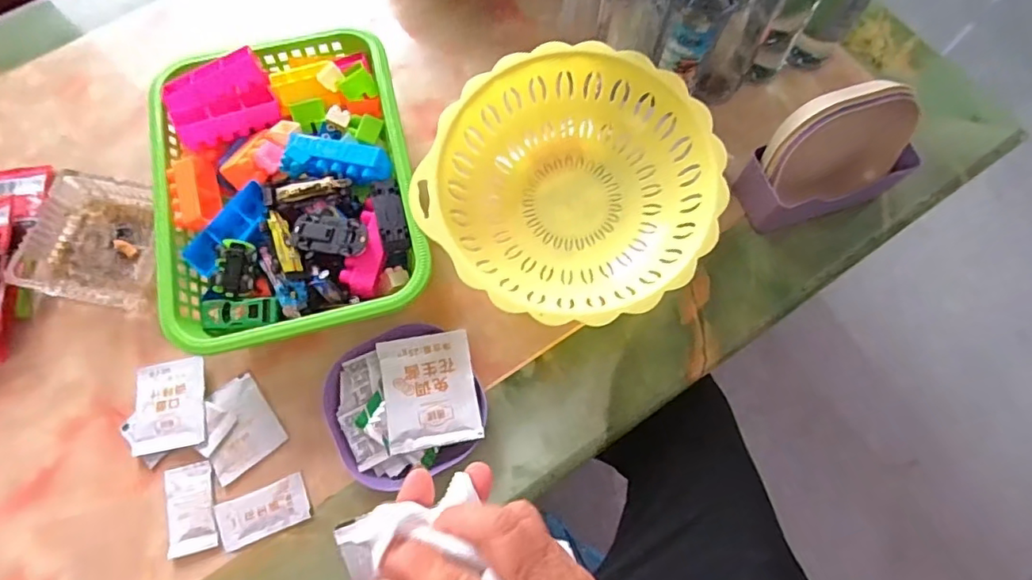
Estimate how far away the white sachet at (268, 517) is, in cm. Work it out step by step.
Opposite edges: (218, 530), (307, 494)
Real size ≈ 8.1 cm
Size in pixels = √((307 − 218)² + (530 − 494)²) = 96 px
Focal length ≈ 560 px
Depth = focal length × real size ÷ size in pixels = 560 × 8.1 ÷ 96 = 47.2 cm
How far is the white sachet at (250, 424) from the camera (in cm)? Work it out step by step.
Opposite edges: (213, 392), (257, 464)
Real size ≈ 7.4 cm
Size in pixels = √((257 − 213)² + (464 − 392)²) = 84 px
Depth = focal length × real size ÷ size in pixels = 560 × 7.4 ÷ 84 = 49.3 cm
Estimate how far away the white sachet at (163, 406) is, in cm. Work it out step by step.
Opposite edges: (162, 362), (162, 452)
Real size ≈ 8.0 cm
Size in pixels = 452 − 362 = 90 px
Depth = focal length × real size ÷ size in pixels = 560 × 8.0 ÷ 90 = 49.8 cm
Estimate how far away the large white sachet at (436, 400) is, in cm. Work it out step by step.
Opposite edges: (419, 336), (437, 446)
Real size ≈ 9.7 cm
Size in pixels = √((437 − 419)² + (446 − 336)²) = 111 px
Depth = focal length × real size ÷ size in pixels = 560 × 9.7 ÷ 111 = 48.9 cm
